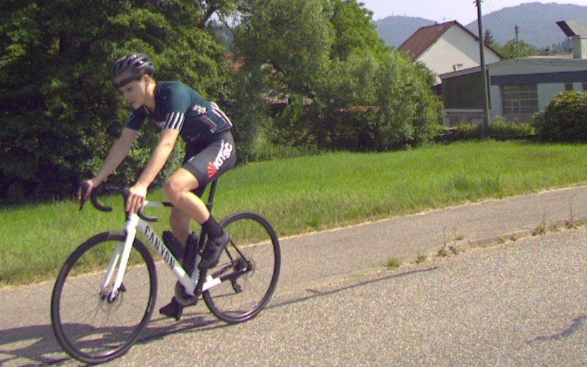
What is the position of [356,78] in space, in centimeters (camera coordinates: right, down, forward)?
(385, -620, 4332)

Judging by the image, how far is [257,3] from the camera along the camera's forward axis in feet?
118

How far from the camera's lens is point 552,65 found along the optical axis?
48.5m

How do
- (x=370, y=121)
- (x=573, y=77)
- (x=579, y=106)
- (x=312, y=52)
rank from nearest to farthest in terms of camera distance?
(x=312, y=52) < (x=579, y=106) < (x=370, y=121) < (x=573, y=77)

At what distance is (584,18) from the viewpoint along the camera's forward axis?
47.2 meters

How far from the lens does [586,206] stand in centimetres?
866

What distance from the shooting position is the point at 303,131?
44.8 meters

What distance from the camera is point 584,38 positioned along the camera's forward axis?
156ft

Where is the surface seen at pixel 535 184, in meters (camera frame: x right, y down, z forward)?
(3.31, -0.01, 10.15)

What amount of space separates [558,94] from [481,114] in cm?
1402

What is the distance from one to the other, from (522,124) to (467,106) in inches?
495

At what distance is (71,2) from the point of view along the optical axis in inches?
887

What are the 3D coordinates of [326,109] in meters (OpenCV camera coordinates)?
(1.99, -4.40, 43.76)

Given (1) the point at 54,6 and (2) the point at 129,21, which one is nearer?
(2) the point at 129,21

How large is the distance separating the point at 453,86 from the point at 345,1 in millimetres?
12300

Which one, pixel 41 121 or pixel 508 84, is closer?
pixel 41 121

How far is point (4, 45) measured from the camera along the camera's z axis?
26443mm

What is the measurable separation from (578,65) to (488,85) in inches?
227

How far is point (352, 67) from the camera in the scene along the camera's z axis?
4550cm

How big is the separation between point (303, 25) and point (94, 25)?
15.3 metres

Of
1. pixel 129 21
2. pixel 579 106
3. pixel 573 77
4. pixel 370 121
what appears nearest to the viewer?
pixel 129 21

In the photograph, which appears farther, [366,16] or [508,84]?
[366,16]

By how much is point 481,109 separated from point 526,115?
4.49m
